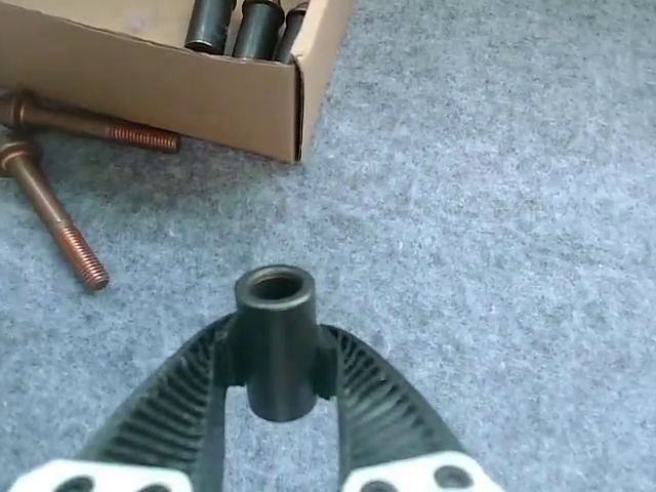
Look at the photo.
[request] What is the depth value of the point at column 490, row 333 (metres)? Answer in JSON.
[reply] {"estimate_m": 0.190}
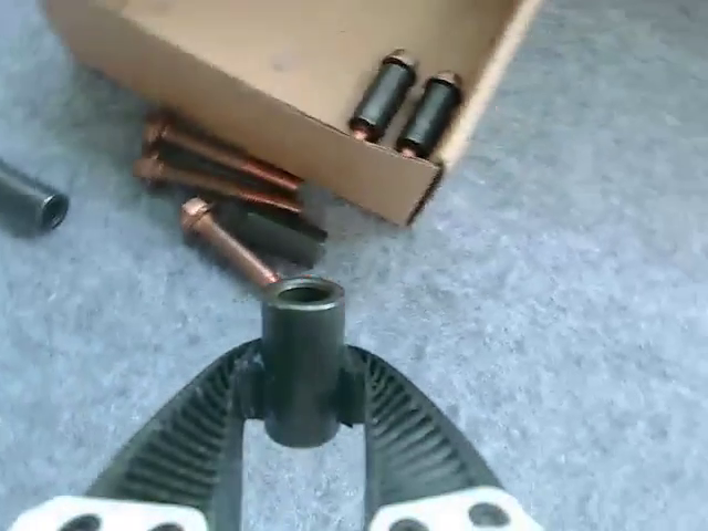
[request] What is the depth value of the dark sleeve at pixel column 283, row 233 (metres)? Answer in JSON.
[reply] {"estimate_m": 0.221}
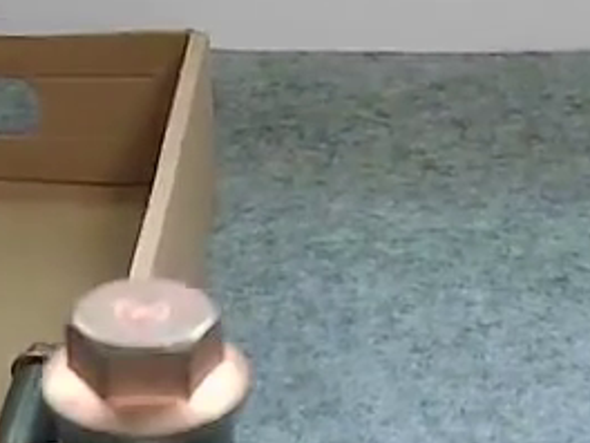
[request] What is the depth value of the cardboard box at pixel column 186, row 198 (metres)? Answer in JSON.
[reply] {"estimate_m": 0.320}
